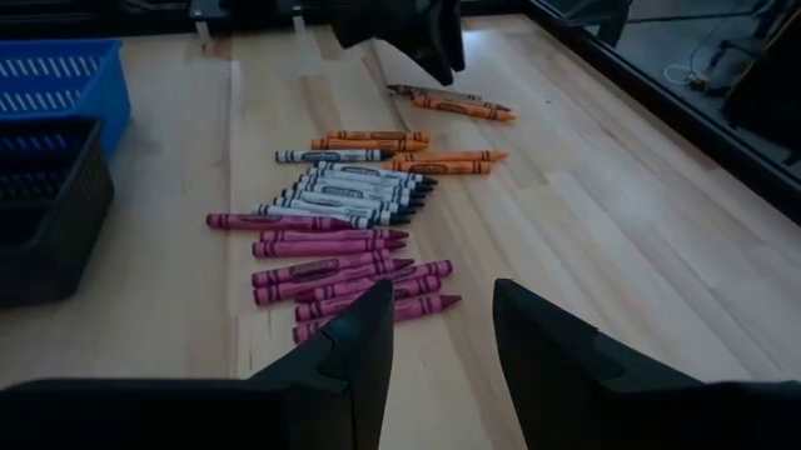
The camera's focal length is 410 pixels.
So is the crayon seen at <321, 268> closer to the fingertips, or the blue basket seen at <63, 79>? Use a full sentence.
Of the crayon seen at <321, 268> and the blue basket seen at <63, 79>, the manipulator's fingertips sit nearer to the crayon.
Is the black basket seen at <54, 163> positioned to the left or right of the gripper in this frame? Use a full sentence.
Aligning the TCP with the black basket seen at <54, 163> requires a shift to the left.
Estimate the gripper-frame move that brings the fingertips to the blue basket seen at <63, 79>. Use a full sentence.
Measured from the fingertips in the end effector's frame, the blue basket seen at <63, 79> lies 282 mm left, 53 mm up and 244 mm forward.
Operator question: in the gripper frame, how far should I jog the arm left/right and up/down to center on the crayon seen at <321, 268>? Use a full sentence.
The alignment correction needed for the crayon seen at <321, 268> in the gripper's own frame is 58 mm left and 48 mm down.
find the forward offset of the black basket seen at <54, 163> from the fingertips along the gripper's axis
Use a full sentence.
The approach-axis offset between the TCP and the black basket seen at <54, 163> is 154 mm.
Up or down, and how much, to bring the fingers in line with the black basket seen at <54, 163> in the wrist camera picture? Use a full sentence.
Viewed through the wrist-mounted camera, the black basket seen at <54, 163> is displaced vertically from the gripper's boresight by 4 mm up.
